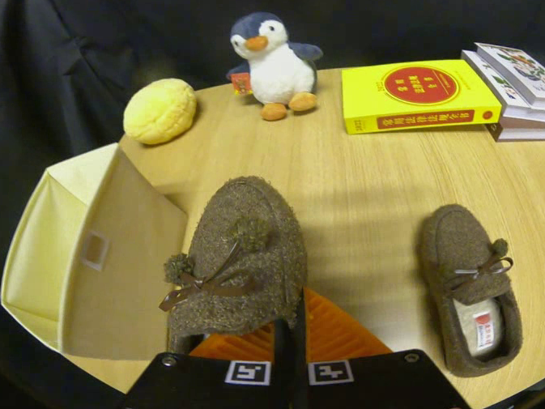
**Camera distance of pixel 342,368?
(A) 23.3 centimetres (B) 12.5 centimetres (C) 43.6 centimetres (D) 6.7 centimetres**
D

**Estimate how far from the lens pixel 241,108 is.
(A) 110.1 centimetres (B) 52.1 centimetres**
B

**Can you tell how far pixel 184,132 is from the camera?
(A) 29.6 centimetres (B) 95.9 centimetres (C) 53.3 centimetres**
C

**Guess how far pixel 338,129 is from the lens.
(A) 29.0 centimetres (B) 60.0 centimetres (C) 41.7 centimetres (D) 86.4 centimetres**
C

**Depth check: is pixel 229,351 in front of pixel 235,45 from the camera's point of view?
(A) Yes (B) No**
A

